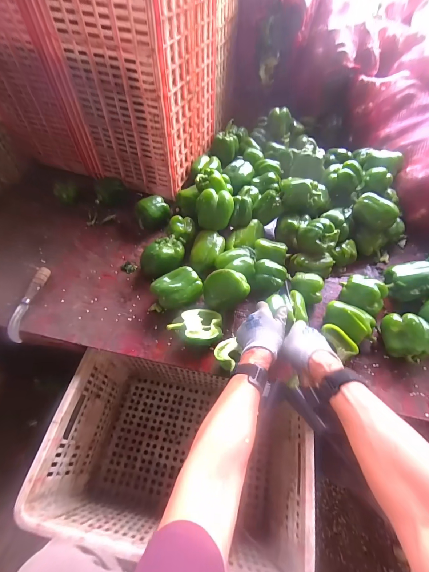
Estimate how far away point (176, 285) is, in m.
0.60
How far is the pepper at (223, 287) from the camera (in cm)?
61.8
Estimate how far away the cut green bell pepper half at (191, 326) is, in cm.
57.6
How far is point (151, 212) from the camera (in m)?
0.76
